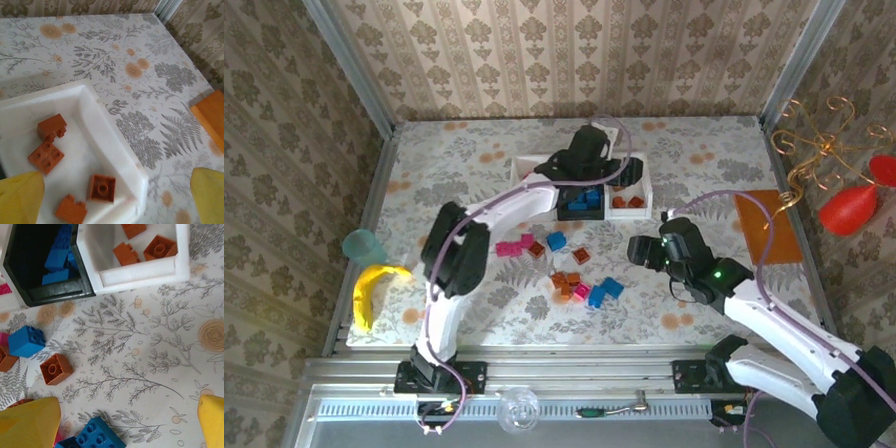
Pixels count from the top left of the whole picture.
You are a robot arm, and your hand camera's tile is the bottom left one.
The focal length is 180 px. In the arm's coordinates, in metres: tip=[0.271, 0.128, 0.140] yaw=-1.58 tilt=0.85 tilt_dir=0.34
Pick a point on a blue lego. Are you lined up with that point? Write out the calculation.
Blue lego: pixel (95, 436)
Going straight down, the gripper lands at: (168, 402)
Gap right in the image ≈ -0.081 m
Gap up in the image ≈ -0.035 m
Image right, in the arm's axes = (cos(yaw), sin(yaw)) = (cos(-1.58), sin(-1.58)) = (-0.009, -1.000)
Image up, in the arm's axes = (-sin(yaw), cos(yaw)) = (1.000, -0.009)
Move = gap right × image right + gap up × image up = -0.081 × (-0.009, -1.000) + (-0.035) × (1.000, -0.009) = (-0.034, 0.081) m
Target = tip + move = (0.271, 0.128) + (-0.034, 0.081) = (0.237, 0.209) m
Distance to move = √((-0.034)² + 0.081²) = 0.088 m
Lined up (within 0.02 m)? 0.088 ≥ 0.02, so no
